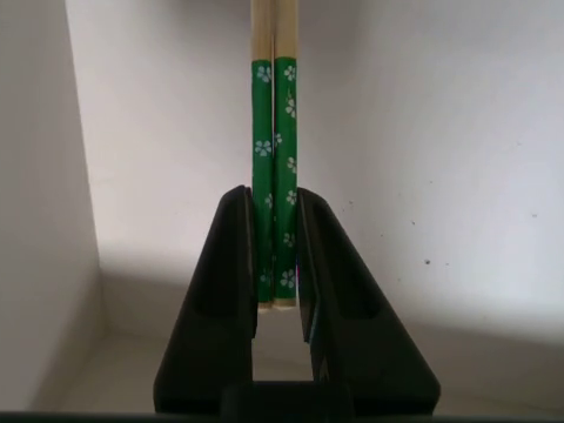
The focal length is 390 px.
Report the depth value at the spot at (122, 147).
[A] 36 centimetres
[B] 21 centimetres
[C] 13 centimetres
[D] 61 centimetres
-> B
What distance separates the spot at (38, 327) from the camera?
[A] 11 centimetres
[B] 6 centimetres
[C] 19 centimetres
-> C
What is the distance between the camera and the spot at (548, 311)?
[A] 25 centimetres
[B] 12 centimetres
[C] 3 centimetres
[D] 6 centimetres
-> A
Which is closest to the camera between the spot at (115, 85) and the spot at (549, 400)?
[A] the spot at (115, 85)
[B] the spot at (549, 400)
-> A
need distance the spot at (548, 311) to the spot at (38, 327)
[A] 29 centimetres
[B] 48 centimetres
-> A
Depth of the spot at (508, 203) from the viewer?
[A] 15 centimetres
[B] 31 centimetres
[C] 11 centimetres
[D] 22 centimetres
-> D
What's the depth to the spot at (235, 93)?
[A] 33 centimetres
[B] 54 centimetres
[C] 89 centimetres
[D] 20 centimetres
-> D
